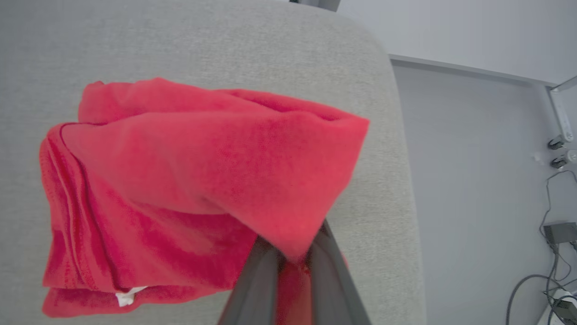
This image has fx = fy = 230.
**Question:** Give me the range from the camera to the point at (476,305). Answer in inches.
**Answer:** approx. 20.2 inches

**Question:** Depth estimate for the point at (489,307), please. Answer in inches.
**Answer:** approx. 20.2 inches

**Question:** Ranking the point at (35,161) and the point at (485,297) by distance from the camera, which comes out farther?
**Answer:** the point at (485,297)

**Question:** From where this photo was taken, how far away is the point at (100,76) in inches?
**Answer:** approx. 9.2 inches

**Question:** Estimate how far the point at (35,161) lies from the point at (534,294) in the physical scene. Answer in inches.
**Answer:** approx. 37.7 inches

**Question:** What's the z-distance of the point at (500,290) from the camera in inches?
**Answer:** approx. 20.4 inches

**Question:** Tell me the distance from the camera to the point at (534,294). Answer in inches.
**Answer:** approx. 20.6 inches

